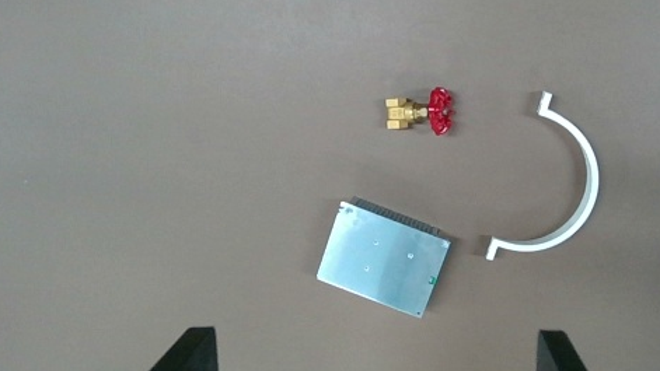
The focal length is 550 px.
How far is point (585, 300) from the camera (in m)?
0.632
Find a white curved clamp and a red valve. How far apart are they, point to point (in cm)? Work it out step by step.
White curved clamp: at (551, 240), depth ~ 60.2 cm
Red valve: at (442, 100), depth ~ 58.3 cm
Offset across the image ~ 19.6 cm
Depth offset = 60.2 - 58.3 = 1.9 cm
Distance = sqrt(offset across the image**2 + depth offset**2) = sqrt(19.6**2 + 1.9**2) = 19.7 cm
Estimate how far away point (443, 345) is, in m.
0.658
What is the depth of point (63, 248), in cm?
69.5
